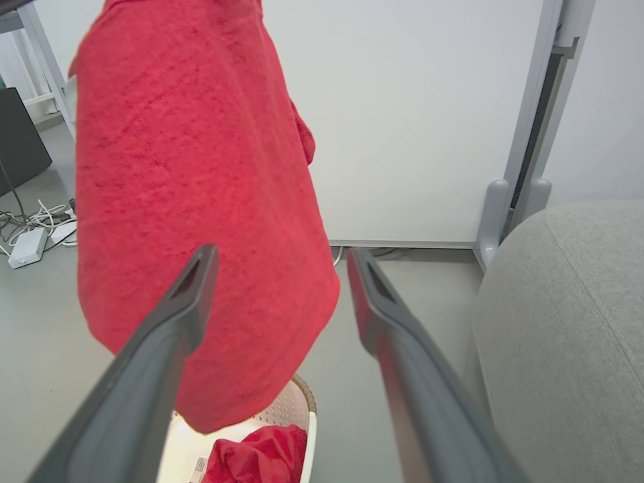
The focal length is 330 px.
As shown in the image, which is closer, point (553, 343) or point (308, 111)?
point (553, 343)

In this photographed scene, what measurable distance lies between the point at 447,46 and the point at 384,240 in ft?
1.41

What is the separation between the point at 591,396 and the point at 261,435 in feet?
1.23

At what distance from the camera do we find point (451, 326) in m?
0.72

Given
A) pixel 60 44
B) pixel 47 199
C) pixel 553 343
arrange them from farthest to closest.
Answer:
1. pixel 47 199
2. pixel 60 44
3. pixel 553 343

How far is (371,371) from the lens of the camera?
0.64 metres

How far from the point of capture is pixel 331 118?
67.9 cm

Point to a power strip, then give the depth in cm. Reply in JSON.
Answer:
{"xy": [25, 245], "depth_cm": 102.5}

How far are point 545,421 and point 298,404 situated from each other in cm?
28.7

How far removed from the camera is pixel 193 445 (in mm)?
516

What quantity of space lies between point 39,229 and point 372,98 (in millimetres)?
1269

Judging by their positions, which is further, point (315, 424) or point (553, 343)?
point (315, 424)

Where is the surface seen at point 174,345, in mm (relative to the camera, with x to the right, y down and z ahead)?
(-32, 22, 67)

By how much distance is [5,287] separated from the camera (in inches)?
34.91

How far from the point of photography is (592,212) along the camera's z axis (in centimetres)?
41.4

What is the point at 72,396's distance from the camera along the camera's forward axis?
600 mm

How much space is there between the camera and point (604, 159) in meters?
0.67

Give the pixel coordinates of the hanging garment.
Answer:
(194, 194)

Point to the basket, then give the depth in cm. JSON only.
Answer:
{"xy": [298, 402], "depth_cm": 46.0}

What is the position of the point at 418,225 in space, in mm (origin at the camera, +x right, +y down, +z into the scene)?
(226, -38, 808)
